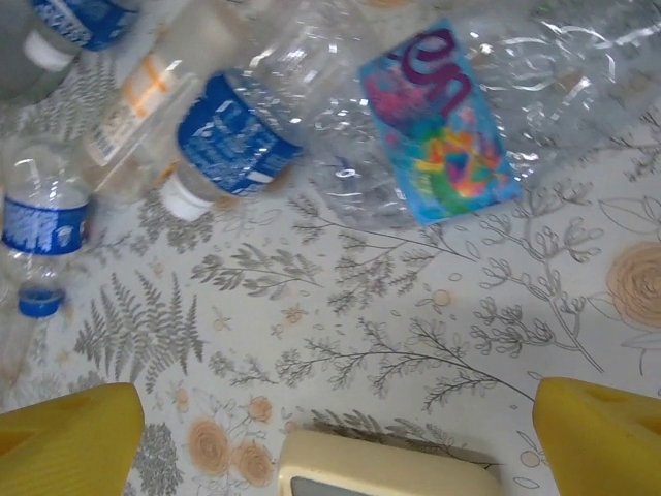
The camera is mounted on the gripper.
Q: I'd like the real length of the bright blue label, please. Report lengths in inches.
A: around 3.3 in
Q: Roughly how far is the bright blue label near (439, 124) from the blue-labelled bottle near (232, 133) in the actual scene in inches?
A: It's about 4.3 in.
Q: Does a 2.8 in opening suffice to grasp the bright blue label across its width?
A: yes
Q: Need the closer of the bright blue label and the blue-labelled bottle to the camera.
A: Closer: the bright blue label
